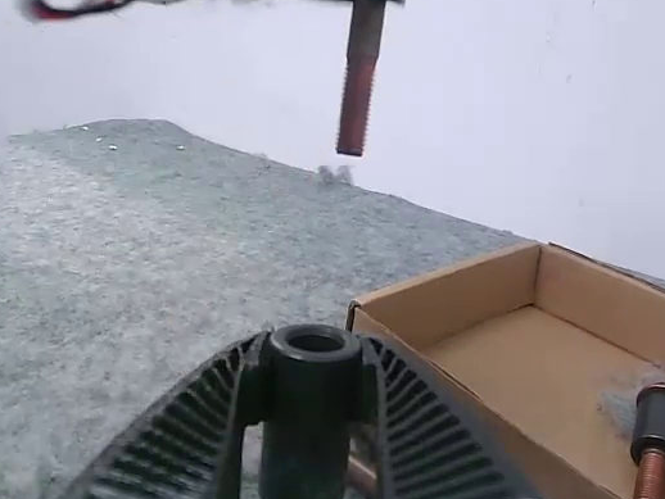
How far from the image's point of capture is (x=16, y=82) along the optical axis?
89.9 centimetres

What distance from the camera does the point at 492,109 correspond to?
442 millimetres

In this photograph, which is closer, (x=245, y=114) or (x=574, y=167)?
(x=574, y=167)

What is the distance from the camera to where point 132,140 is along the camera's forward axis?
624mm

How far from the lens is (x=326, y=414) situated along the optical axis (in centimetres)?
11.5

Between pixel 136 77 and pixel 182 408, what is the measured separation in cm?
69.3

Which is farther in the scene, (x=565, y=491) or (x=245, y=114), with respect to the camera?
(x=245, y=114)

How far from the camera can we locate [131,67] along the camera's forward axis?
0.711 m

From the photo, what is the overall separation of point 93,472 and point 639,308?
11.45 inches

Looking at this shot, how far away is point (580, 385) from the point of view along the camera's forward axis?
282mm

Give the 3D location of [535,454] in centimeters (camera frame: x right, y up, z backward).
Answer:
(6.8, -6.9, -19.4)

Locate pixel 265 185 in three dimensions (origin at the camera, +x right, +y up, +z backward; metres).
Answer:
(-0.061, 0.059, -0.527)

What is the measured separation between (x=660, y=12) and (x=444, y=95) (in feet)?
0.528

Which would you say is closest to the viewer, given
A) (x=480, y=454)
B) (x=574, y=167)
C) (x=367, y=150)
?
(x=480, y=454)

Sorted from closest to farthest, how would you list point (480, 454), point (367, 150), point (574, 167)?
point (480, 454) < point (574, 167) < point (367, 150)

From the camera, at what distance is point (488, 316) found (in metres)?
0.331

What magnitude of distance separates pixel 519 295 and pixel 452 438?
267 mm

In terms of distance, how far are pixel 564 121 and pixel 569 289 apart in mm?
147

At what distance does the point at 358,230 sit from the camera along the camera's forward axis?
44.5 centimetres

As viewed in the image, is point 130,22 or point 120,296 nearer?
point 120,296

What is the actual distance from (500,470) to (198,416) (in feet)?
0.155

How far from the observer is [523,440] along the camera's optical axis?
198 millimetres

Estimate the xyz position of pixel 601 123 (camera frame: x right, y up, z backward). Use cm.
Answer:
(18.8, 8.8, -39.6)
